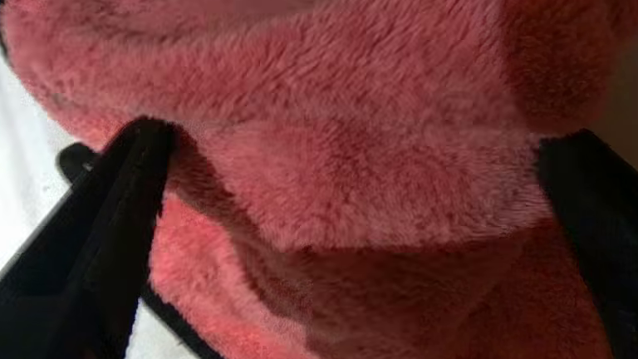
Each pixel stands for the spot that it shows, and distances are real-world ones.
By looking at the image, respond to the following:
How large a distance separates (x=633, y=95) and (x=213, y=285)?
133 millimetres

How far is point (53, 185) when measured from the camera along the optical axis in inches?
7.80

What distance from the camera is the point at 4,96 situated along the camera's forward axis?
0.20m

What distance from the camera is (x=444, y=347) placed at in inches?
5.37

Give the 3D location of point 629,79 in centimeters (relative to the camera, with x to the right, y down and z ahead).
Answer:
(9.1, -2.9, 15.5)

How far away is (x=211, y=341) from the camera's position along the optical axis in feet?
0.56

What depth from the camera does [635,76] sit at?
0.15 metres

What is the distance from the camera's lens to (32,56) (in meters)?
0.12

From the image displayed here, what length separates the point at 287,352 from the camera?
155mm

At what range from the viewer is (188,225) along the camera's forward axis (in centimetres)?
14.3

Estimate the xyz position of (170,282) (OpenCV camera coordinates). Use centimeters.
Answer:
(-4.4, 3.0, 15.9)

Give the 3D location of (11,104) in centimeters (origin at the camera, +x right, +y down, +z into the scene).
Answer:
(-11.7, -2.9, 20.0)

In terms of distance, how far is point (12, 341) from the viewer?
0.07m
